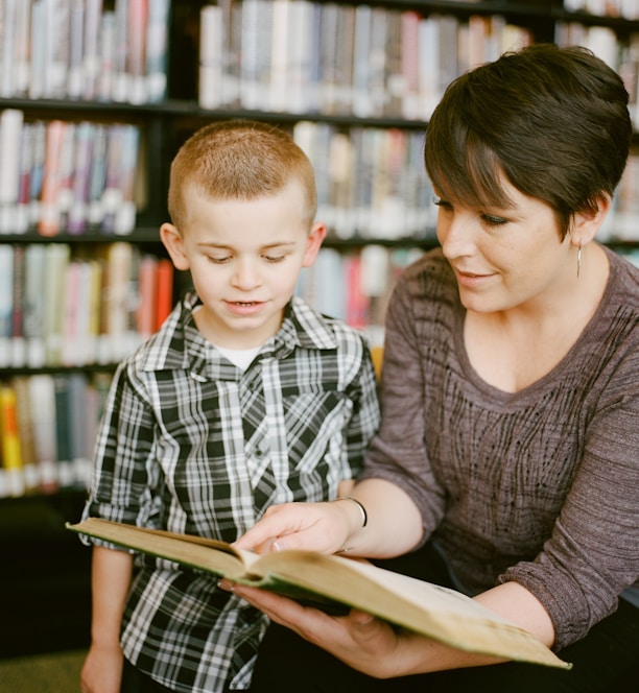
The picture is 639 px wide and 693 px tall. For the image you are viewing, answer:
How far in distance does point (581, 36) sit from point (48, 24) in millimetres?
1551

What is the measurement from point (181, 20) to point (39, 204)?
0.63m

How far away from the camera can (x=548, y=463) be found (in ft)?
3.58

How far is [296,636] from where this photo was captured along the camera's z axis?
1099mm

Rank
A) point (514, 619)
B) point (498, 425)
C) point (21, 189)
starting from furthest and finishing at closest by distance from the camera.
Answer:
point (21, 189)
point (498, 425)
point (514, 619)

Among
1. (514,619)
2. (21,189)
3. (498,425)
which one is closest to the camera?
(514,619)

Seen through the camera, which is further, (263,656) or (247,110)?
(247,110)

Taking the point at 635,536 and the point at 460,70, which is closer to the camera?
the point at 635,536

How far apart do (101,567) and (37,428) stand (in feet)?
3.24

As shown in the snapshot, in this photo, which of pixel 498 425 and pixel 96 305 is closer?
pixel 498 425

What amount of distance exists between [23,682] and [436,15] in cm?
215

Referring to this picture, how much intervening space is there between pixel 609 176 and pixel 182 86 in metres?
1.46

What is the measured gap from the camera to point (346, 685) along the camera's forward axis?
40.8 inches

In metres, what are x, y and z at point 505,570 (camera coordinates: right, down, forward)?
(0.28, 0.33, 1.13)

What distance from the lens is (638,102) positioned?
96.5 inches

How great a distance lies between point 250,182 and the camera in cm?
105

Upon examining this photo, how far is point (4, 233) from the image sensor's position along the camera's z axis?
1.93 m

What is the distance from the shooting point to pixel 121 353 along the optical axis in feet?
6.85

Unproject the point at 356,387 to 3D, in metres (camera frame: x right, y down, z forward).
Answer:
(0.06, 0.07, 1.25)

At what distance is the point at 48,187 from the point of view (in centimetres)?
195

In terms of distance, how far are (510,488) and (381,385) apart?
29 centimetres

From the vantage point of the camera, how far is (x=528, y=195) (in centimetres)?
99

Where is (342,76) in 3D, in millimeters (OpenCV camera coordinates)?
(66, -759, 2162)
